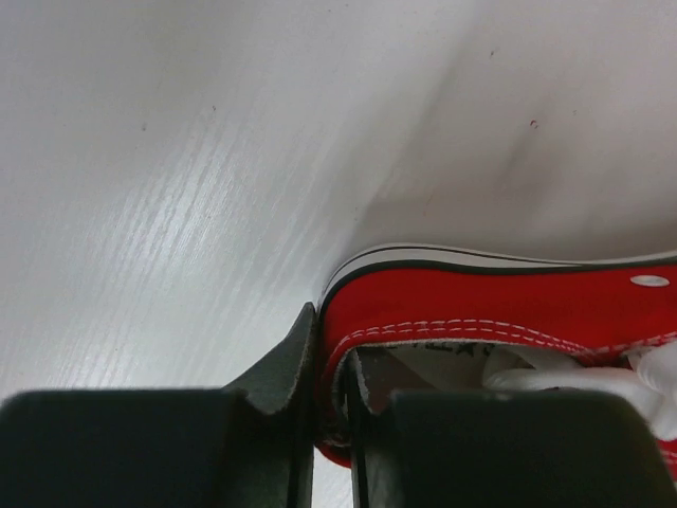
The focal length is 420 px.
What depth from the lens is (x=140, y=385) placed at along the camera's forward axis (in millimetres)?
177

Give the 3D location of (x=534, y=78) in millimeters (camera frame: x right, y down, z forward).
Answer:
(70, -62, 144)

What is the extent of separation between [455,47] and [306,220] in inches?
3.13

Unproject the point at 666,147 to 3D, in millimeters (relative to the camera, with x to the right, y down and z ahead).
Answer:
(125, -41, 154)

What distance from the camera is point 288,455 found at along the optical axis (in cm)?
6.5

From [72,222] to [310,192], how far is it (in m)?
0.090

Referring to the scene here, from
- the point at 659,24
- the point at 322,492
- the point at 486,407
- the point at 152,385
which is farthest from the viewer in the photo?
the point at 322,492

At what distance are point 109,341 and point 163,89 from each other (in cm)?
10.3

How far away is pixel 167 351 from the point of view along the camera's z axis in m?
0.172

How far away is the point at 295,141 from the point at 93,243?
0.086 meters

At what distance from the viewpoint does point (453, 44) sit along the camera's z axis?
139mm

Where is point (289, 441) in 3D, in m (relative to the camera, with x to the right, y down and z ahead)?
(-0.008, 0.030, 0.066)

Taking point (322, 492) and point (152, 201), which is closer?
point (152, 201)

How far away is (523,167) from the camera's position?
0.154 m

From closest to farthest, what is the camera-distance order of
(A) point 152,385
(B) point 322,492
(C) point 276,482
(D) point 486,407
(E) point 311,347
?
(D) point 486,407
(C) point 276,482
(E) point 311,347
(A) point 152,385
(B) point 322,492

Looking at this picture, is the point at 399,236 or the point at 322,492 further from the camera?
the point at 322,492

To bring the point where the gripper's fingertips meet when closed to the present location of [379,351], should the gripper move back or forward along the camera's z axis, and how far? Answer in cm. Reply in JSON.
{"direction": "back", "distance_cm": 4.9}

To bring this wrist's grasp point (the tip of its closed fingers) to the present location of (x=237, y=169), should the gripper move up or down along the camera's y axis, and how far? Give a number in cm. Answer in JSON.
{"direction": "up", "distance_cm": 5.2}

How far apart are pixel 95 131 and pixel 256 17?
6.8 centimetres

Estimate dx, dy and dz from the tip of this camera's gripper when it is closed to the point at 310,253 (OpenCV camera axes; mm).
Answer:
(-8, -21, 12)

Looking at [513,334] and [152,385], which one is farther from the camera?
[152,385]

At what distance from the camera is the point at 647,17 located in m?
0.139

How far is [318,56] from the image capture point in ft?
0.454

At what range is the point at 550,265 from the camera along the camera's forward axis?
148 mm

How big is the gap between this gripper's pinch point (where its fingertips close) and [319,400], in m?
0.044

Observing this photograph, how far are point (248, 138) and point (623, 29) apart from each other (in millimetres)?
135

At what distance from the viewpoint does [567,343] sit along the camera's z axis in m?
0.120
